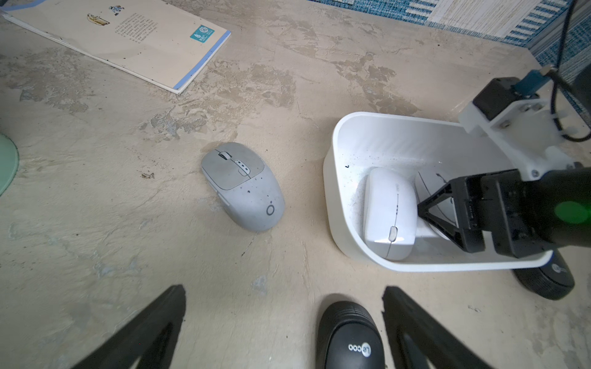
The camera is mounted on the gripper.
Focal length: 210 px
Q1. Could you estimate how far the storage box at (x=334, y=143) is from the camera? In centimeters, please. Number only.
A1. 21

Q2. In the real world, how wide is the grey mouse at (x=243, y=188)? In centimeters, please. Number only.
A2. 6

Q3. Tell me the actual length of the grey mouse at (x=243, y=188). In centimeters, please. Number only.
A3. 11

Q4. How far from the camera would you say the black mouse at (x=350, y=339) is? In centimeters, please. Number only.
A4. 18

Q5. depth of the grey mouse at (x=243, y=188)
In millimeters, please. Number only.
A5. 205

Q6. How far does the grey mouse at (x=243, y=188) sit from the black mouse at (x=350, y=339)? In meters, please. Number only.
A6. 0.16

